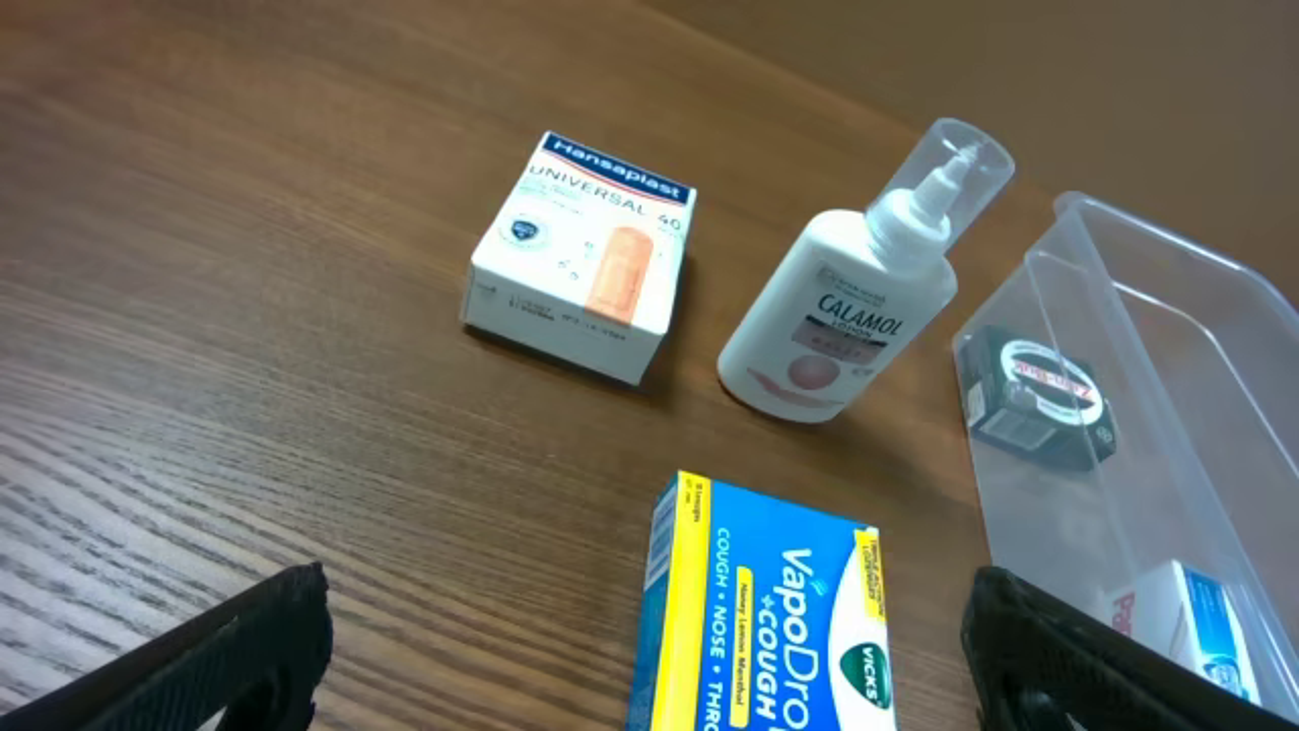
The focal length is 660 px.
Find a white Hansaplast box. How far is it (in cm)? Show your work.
Location: (579, 254)
Endpoints: (494, 222), (676, 291)
Span in the image = √((676 - 494)² + (291 - 222)²) = 195 px
Real span ≈ 7.9 cm
Distance from the camera = focal length · real span / span in the image = 660 · 7.9 / 195 = 26.7 cm
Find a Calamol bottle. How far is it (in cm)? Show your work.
Location: (859, 291)
Endpoints: (743, 401), (995, 143)
Span in the image = √((995 - 743)² + (401 - 143)²) = 361 px
Real span ≈ 14.1 cm
Distance from the camera = focal length · real span / span in the image = 660 · 14.1 / 361 = 25.8 cm
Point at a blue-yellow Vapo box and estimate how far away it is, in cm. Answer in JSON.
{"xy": [764, 628], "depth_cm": 20.3}
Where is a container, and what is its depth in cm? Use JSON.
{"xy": [1161, 488], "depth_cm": 21.8}
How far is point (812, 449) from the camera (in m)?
0.298
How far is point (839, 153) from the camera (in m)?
0.499
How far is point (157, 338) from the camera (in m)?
0.229
